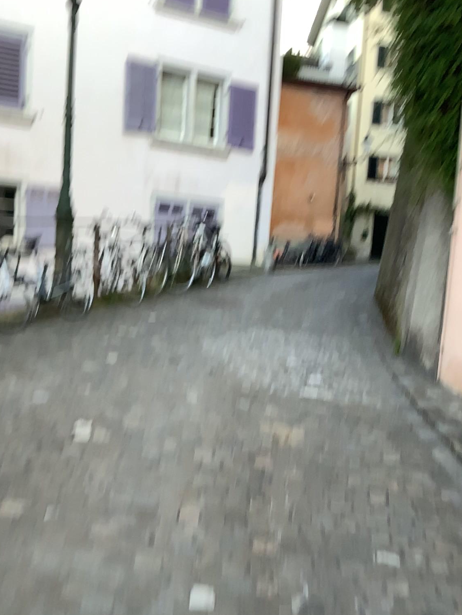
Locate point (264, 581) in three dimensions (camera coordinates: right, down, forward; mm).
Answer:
(116, 949, 2237)

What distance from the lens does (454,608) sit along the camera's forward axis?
7.17ft

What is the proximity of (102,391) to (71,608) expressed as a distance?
223 centimetres

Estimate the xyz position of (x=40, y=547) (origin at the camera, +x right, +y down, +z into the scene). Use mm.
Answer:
(-665, 843, 2291)

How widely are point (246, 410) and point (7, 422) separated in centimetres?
141

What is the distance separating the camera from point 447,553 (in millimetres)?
2549

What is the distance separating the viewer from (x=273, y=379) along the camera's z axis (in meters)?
4.78

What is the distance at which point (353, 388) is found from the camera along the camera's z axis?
4749 mm

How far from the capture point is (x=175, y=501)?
2.78m

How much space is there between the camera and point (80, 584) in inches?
82.9

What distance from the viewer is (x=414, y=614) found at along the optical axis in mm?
2131

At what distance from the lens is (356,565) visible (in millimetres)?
2397

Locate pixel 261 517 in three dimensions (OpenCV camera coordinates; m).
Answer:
(0.13, 0.88, 2.72)

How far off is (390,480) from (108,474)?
1370mm

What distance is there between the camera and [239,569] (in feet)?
7.54
